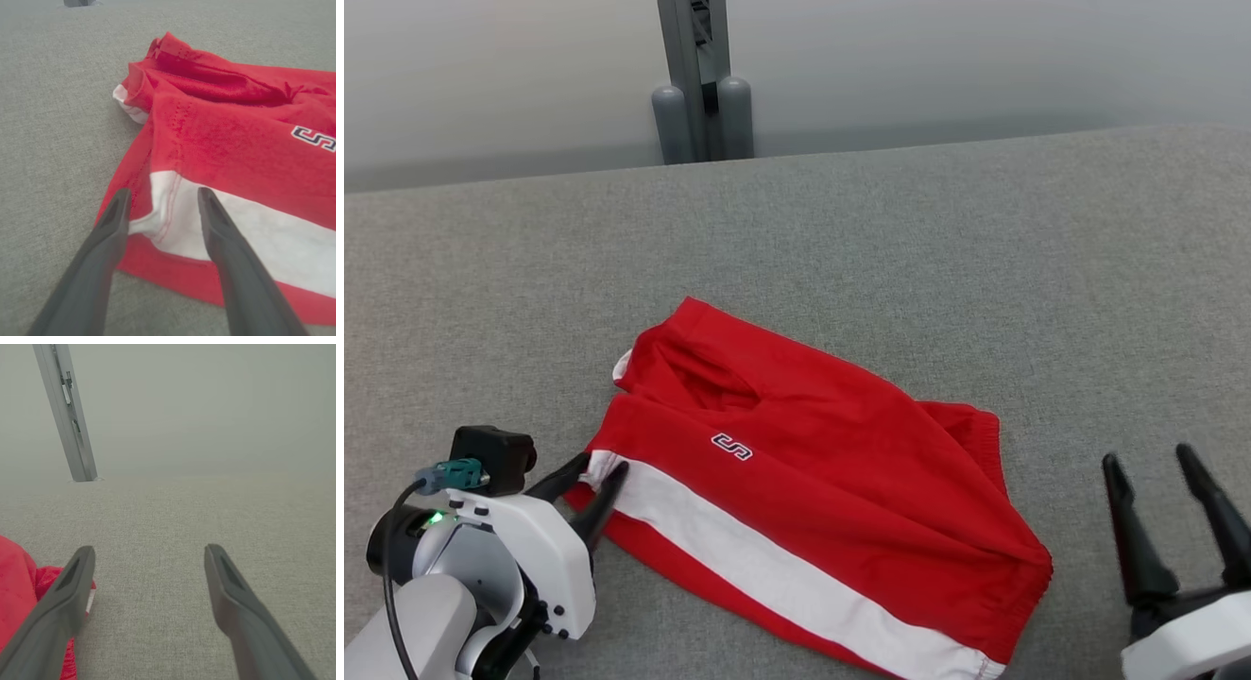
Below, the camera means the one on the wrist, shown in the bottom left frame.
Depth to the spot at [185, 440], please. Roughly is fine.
approximately 0.69 meters
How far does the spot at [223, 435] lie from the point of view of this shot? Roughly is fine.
approximately 0.68 meters
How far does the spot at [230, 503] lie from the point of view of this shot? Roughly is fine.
approximately 0.35 meters
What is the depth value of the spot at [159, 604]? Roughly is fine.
approximately 0.21 meters
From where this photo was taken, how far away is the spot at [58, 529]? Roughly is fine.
approximately 0.31 meters
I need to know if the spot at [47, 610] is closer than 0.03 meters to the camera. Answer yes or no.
no
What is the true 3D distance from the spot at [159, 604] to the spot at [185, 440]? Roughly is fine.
approximately 0.54 meters
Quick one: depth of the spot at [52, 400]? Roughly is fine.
approximately 0.64 meters
